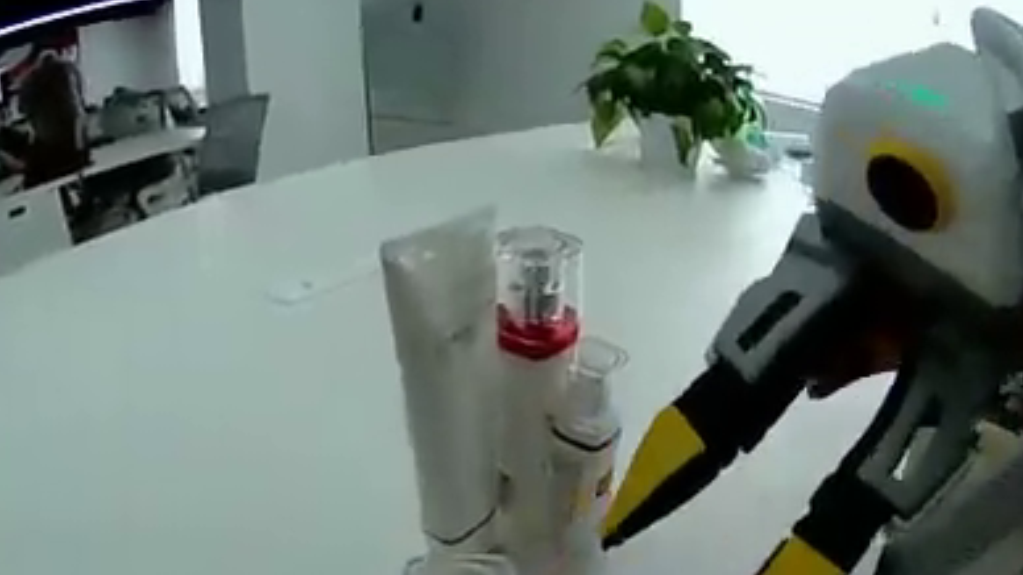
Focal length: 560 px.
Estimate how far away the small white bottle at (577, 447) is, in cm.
26.3
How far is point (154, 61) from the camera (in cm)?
418.6
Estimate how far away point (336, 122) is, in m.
2.901
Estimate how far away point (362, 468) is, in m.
0.359
